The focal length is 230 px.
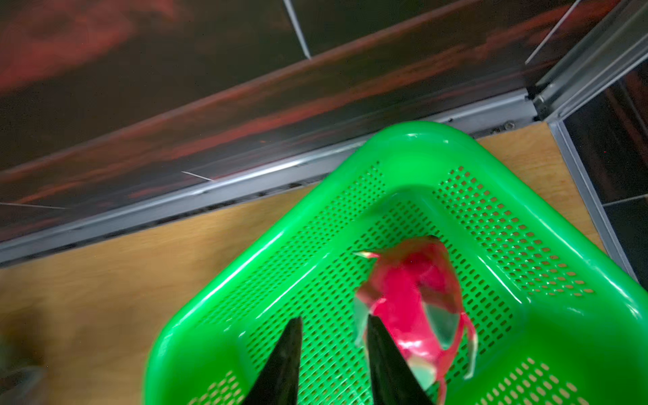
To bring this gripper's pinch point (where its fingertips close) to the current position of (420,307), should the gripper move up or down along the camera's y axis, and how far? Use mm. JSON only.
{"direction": "down", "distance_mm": 22}

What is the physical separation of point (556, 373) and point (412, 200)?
0.594 feet

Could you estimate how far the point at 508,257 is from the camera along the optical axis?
0.220 metres

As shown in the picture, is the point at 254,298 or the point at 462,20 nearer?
the point at 462,20

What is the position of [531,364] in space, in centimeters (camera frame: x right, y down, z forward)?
(18.5, 13.9, 20.6)

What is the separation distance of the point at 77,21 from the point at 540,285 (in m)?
0.377

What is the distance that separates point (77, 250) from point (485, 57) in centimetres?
64.3

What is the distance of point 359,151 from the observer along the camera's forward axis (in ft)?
0.680

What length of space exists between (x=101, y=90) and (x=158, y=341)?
209 millimetres

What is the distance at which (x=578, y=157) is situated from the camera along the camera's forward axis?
27.0 centimetres

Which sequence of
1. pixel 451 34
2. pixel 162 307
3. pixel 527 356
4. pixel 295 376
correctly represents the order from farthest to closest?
pixel 162 307 → pixel 527 356 → pixel 451 34 → pixel 295 376

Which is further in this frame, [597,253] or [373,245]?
[373,245]

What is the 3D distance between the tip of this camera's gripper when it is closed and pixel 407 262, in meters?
0.110

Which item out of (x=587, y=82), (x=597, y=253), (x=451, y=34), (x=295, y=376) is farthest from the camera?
(x=587, y=82)

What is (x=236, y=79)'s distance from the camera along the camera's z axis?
18.8 centimetres

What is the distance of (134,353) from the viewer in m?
0.327

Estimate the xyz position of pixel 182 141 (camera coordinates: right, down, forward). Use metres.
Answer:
(-0.164, -0.062, 0.254)

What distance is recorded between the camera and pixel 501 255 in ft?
0.732

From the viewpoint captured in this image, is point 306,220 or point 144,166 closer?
point 306,220

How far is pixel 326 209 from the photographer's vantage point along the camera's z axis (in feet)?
0.732

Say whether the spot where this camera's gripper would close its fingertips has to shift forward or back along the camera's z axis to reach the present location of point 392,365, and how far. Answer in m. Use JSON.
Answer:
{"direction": "back", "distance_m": 0.027}

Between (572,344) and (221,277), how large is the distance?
1.015ft

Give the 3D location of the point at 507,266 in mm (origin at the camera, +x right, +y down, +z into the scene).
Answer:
(178, 61, 225)

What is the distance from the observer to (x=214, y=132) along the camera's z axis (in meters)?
0.247

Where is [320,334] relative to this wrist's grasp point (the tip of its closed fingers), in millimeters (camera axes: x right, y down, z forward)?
(-9, 96, 171)

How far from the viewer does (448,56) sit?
0.208m

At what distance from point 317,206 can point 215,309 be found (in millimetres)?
148
